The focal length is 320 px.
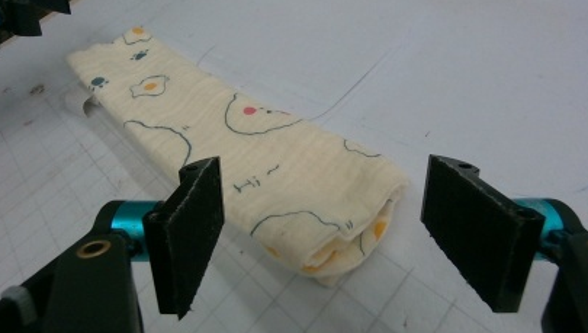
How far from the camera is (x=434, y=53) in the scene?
212mm

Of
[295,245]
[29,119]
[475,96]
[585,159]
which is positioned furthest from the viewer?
[29,119]

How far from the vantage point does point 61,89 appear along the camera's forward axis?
1.016 feet

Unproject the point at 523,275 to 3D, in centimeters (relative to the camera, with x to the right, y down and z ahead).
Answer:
(4.6, 2.2, 6.4)

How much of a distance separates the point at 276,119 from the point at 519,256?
13.9 cm

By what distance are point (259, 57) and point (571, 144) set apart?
0.683ft

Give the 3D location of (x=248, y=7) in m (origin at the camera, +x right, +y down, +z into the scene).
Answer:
(-0.045, -0.157, 0.311)

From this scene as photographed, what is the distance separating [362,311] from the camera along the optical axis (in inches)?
5.22

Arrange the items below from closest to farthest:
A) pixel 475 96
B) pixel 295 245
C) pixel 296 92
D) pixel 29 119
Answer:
pixel 295 245
pixel 475 96
pixel 296 92
pixel 29 119

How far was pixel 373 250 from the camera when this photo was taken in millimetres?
146

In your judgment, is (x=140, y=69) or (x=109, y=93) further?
(x=140, y=69)

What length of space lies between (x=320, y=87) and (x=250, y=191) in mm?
103

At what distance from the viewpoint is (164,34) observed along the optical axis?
1.061ft

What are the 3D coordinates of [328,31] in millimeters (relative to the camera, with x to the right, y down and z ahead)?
(28, -109, 255)

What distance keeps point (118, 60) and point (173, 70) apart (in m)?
0.065

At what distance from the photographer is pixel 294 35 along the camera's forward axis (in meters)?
0.263

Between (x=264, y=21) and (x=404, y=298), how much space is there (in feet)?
0.838

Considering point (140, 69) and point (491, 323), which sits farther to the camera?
point (140, 69)

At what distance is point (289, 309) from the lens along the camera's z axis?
140 mm

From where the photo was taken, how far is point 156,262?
0.069 meters

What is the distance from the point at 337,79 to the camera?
21.9 centimetres

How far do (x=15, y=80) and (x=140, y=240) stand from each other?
0.409 meters

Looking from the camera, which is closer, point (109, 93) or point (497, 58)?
point (497, 58)
